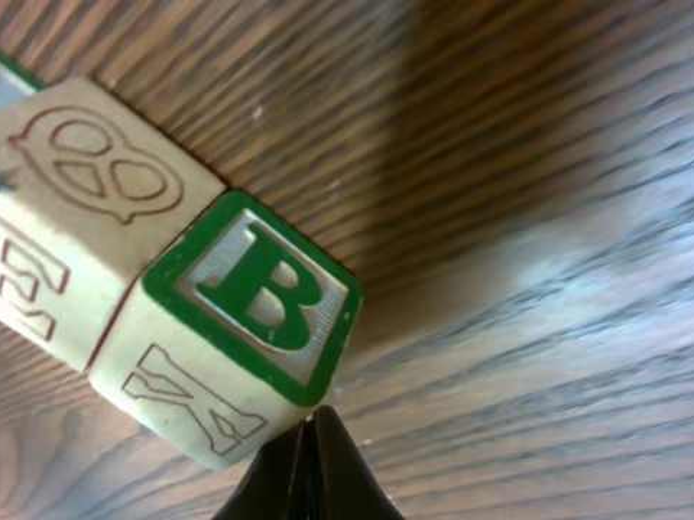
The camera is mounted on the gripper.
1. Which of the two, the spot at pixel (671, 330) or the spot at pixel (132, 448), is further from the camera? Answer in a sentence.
The more distant is the spot at pixel (132, 448).
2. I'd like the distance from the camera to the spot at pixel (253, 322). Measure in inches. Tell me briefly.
2.7 in, roughly.
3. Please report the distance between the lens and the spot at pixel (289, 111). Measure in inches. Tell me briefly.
Somewhere near 2.9 in.
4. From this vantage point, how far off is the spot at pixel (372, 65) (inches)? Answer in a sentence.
That's 2.6 in.
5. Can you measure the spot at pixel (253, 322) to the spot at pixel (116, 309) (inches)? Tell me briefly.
About 0.8 in, straight-line.
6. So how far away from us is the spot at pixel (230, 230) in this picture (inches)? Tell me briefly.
Depth: 3.0 in.
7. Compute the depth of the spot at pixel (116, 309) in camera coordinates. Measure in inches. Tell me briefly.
2.5 in from the camera.
